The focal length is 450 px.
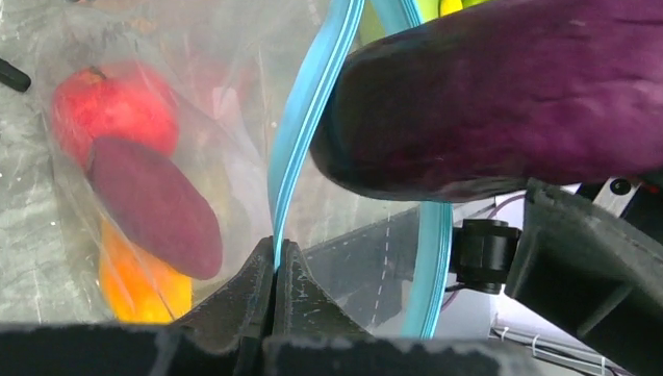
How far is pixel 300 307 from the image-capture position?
0.087m

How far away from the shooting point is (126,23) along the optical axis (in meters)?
0.324

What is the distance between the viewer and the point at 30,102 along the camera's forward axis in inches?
10.90

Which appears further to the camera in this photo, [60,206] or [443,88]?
[60,206]

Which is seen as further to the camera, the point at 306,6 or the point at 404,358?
the point at 306,6

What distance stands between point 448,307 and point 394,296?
163mm

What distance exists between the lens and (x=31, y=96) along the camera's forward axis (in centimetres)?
27.7

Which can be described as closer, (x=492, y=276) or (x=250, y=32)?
(x=250, y=32)

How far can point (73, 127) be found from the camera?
0.926 feet

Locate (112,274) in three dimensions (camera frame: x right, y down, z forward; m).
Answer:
(-0.155, 0.061, 0.306)

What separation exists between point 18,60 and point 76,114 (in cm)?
4.7

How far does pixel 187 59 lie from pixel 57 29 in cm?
10.0

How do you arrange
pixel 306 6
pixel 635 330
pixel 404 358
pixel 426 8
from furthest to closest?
pixel 426 8
pixel 306 6
pixel 635 330
pixel 404 358

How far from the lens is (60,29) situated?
289 millimetres

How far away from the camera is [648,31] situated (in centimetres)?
9.5

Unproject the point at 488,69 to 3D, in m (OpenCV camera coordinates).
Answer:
(0.036, -0.027, 0.106)

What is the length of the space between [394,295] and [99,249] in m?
0.402

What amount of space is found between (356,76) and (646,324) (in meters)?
0.108

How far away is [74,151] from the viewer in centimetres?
28.6

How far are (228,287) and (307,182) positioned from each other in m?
0.381

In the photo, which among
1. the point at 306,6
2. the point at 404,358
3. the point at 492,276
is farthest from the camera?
the point at 492,276

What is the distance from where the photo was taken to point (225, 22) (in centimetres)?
39.2

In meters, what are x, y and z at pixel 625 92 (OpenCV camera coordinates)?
(0.061, -0.020, 0.098)
